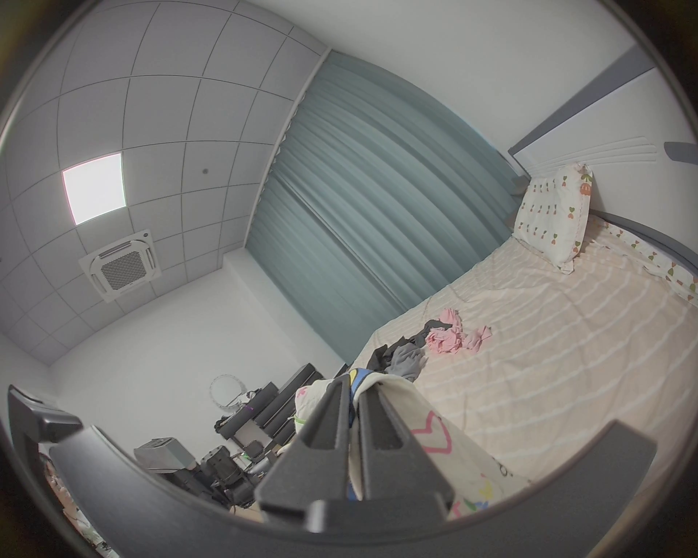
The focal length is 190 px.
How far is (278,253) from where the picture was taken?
2.834 metres

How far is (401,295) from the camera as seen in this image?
6.754 feet

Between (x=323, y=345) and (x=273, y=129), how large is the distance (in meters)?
3.219

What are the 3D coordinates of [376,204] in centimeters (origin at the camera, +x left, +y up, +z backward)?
(-27.5, 74.5, -179.2)

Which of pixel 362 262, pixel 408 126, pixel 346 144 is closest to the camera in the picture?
pixel 408 126

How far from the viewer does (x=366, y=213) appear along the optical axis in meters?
1.884

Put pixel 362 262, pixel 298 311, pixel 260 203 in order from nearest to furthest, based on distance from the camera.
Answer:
pixel 362 262, pixel 260 203, pixel 298 311

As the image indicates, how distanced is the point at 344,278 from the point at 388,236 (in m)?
0.804

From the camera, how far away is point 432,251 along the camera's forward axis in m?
1.704

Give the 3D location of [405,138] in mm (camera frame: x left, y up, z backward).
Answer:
(-504, 1252, -1394)

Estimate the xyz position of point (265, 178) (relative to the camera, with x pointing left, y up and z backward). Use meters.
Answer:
(1.181, 1.431, -2.343)

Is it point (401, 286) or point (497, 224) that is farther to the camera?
point (401, 286)

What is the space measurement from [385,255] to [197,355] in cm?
299.3

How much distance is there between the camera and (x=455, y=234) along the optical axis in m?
1.531

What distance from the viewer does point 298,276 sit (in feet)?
9.199

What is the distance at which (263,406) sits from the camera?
2082 mm

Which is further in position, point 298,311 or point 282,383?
point 298,311

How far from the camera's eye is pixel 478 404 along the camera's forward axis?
16.03 inches

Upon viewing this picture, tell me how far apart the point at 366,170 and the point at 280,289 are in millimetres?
2397

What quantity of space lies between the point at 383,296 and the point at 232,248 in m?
2.786

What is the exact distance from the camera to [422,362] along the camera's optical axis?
84.4 cm

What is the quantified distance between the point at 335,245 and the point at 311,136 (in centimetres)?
132.0

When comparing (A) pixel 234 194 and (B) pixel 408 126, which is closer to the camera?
(B) pixel 408 126
